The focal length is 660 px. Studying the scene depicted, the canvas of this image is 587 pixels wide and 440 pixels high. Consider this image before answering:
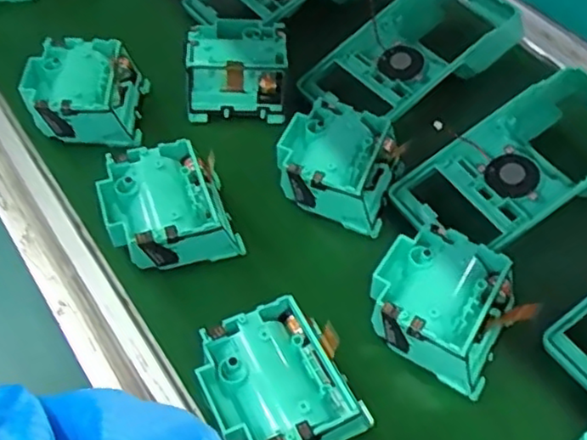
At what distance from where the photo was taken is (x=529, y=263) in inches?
17.43

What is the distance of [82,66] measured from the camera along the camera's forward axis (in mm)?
488

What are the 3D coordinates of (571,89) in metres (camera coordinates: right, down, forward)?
(0.206, -0.097, 0.496)

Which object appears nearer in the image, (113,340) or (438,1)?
(113,340)

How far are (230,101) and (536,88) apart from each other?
0.223 meters

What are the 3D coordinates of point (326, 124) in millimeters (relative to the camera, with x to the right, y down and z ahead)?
(23, -66, 459)

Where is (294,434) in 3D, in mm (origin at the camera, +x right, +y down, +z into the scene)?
(0, 102, 312)

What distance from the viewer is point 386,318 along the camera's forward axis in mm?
365

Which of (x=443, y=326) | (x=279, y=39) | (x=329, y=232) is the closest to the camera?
(x=443, y=326)

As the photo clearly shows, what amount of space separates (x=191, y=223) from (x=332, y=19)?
237 millimetres

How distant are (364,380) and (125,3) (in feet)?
1.556

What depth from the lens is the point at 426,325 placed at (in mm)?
356

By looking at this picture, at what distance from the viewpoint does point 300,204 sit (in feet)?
1.455

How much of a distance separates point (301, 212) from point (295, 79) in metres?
0.116

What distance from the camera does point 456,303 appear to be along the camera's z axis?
1.217 ft

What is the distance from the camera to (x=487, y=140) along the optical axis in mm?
473

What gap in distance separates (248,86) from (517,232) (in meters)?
0.221

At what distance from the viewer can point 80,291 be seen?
0.407m

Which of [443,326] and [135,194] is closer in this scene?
[443,326]

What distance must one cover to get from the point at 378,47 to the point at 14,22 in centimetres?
36.9

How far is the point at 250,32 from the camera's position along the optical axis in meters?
0.515

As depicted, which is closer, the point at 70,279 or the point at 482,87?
the point at 70,279

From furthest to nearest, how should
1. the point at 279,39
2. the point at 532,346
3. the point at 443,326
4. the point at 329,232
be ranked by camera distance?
1. the point at 279,39
2. the point at 329,232
3. the point at 532,346
4. the point at 443,326
